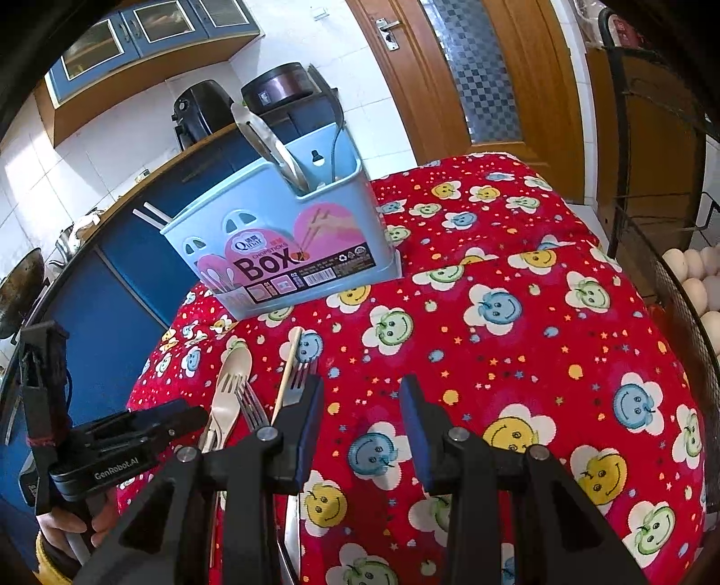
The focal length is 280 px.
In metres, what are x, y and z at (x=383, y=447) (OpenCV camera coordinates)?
(0.012, 0.075, 0.140)

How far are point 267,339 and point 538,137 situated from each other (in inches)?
53.18

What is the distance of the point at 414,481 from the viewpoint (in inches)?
4.66

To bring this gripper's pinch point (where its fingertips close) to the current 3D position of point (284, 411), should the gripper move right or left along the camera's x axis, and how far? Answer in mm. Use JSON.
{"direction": "left", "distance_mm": 28}

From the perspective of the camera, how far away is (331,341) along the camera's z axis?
0.689ft

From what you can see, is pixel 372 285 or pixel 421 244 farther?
pixel 421 244

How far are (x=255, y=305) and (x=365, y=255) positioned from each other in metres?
0.121

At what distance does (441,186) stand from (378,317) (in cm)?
22.5

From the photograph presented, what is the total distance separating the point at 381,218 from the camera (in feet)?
0.742

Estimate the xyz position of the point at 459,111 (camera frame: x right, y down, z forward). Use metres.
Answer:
(0.439, -0.896, 0.933)

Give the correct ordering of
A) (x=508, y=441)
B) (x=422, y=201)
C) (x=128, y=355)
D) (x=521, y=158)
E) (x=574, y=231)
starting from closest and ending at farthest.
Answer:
(x=508, y=441), (x=574, y=231), (x=422, y=201), (x=128, y=355), (x=521, y=158)

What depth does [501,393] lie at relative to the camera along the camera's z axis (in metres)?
0.130

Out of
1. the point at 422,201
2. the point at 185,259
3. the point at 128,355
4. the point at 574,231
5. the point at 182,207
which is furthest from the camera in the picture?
the point at 182,207

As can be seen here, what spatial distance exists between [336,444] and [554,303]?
0.542ft

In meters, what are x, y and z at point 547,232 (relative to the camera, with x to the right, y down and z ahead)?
(0.167, -0.072, 0.199)

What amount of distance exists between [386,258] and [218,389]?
0.182 m

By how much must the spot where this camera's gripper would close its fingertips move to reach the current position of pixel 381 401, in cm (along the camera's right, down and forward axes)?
(1.1, 1.7, 3.2)

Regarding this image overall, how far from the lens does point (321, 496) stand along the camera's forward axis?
132 mm

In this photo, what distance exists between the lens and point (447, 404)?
0.141m

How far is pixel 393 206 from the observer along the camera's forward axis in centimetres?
33.8

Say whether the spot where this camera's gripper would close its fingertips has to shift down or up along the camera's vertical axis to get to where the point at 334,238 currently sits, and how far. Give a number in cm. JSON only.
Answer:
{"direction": "up", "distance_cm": 9.3}

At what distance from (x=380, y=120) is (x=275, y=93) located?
53.3cm

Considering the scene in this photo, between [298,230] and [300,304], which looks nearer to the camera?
[298,230]

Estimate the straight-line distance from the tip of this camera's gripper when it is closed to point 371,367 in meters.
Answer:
0.052

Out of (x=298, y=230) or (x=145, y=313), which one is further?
(x=145, y=313)

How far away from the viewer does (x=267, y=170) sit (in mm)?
161

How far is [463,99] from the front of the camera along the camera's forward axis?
88.3 cm
